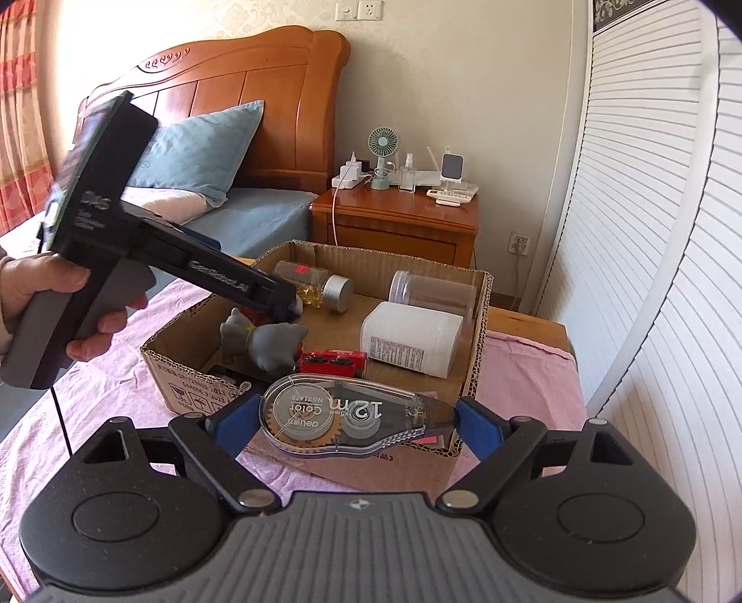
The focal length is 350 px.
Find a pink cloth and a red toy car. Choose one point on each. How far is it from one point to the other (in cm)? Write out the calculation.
Pink cloth: pixel (528, 371), depth ≈ 33.9 cm
Red toy car: pixel (331, 362), depth ≈ 26.3 cm
Gap in the image plane ≈ 20.5 cm
Depth gap = 33.9 − 26.3 = 7.6 cm
Straight-line distance = √(gap in the image plane² + depth gap²) = √(20.5² + 7.6²) = 21.9 cm
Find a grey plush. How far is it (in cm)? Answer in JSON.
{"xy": [262, 341], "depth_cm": 28.7}
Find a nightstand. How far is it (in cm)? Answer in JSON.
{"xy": [394, 222], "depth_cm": 91.9}
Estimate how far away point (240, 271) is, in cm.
18.9
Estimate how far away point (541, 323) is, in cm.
41.3
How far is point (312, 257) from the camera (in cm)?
42.8
